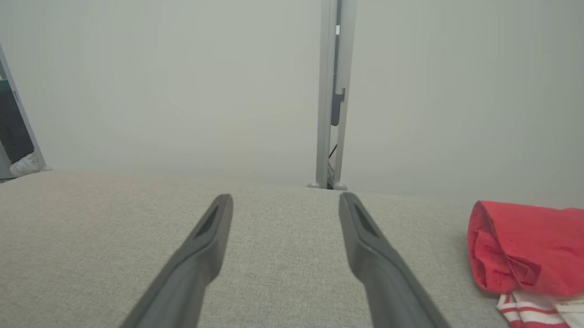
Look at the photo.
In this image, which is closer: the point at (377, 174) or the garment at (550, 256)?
the garment at (550, 256)
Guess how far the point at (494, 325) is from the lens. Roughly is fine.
21 cm
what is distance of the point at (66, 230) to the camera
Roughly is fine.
33 cm
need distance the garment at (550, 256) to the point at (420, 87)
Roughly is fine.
48 cm
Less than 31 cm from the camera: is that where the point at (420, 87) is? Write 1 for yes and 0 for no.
0
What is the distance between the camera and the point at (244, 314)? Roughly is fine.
22 cm
